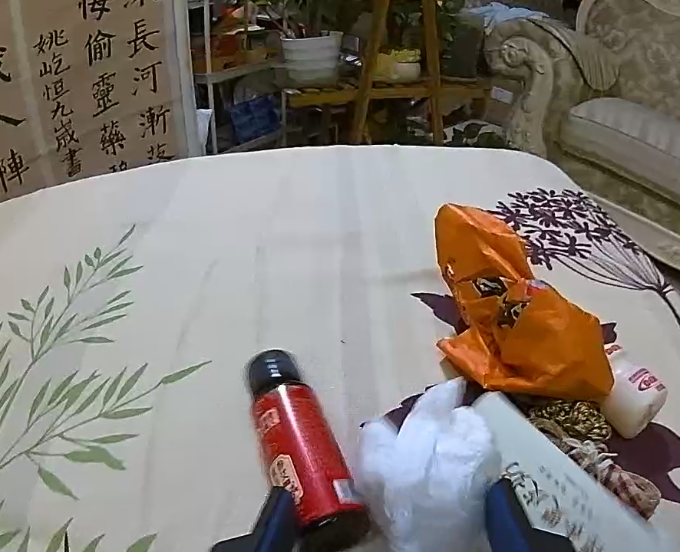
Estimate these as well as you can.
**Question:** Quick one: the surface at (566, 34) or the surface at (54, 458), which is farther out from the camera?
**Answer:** The surface at (566, 34).

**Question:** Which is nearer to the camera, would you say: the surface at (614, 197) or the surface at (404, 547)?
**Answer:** The surface at (404, 547).

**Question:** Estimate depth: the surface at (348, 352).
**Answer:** About 19.0 cm.

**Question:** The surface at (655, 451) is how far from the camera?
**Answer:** About 14.1 cm.

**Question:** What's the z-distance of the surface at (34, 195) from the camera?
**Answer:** About 36.6 cm.

